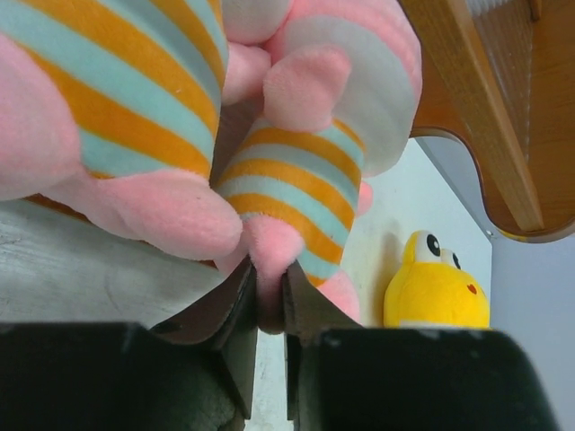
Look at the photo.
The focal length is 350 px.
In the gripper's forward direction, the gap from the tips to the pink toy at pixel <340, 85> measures 4.4 cm.
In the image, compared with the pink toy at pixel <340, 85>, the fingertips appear lower.
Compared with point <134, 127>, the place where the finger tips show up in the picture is lower.
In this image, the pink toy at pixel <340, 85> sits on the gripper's right.
